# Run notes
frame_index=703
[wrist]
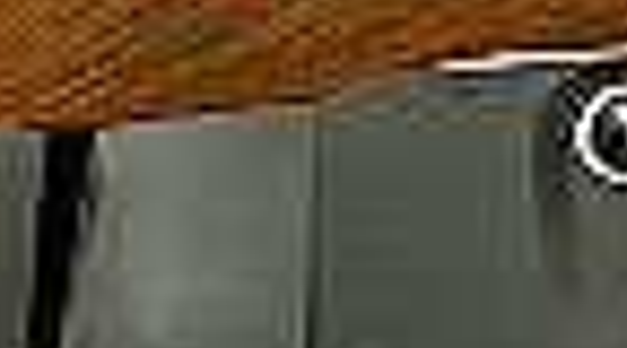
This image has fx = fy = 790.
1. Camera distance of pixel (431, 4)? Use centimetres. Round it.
72 cm
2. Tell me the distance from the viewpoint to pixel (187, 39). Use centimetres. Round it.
78 cm
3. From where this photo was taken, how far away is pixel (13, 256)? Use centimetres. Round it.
51 cm
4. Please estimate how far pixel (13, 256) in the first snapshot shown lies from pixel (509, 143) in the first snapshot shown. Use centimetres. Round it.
32 cm
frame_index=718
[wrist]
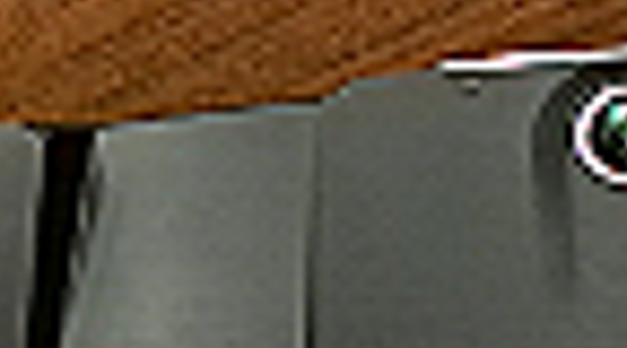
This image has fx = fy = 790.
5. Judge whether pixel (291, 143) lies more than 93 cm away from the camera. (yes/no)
no
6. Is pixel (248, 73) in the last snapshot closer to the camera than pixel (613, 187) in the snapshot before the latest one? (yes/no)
no
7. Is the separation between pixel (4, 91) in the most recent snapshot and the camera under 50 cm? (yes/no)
no
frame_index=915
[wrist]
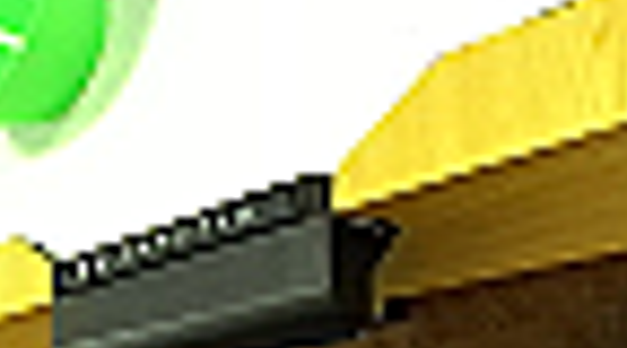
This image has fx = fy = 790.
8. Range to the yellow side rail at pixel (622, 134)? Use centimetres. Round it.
31 cm
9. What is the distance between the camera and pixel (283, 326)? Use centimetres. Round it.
41 cm
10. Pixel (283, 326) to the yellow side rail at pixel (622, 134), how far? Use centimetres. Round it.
19 cm
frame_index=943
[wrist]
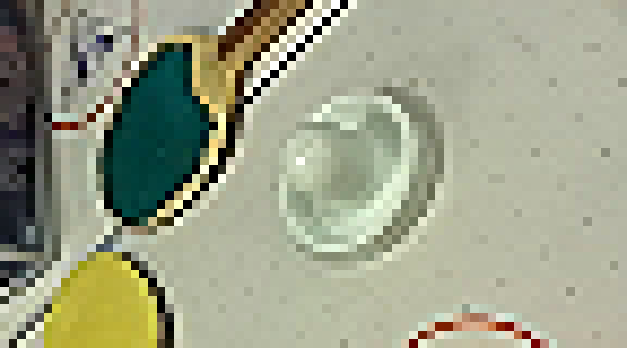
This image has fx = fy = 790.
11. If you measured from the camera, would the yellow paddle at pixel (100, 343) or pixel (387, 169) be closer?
pixel (387, 169)
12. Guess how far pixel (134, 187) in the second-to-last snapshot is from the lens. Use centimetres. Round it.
53 cm
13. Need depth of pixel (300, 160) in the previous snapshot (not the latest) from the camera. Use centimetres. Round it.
43 cm
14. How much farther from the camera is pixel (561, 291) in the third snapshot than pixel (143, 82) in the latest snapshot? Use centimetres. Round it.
44 cm
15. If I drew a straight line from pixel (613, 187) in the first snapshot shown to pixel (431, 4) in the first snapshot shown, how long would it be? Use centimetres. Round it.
34 cm
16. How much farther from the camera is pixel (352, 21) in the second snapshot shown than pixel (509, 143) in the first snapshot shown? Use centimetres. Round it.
31 cm
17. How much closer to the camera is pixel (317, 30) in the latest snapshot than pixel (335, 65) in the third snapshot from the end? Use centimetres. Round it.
18 cm
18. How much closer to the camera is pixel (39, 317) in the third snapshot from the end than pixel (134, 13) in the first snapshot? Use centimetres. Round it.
30 cm
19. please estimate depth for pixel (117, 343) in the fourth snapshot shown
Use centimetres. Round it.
60 cm
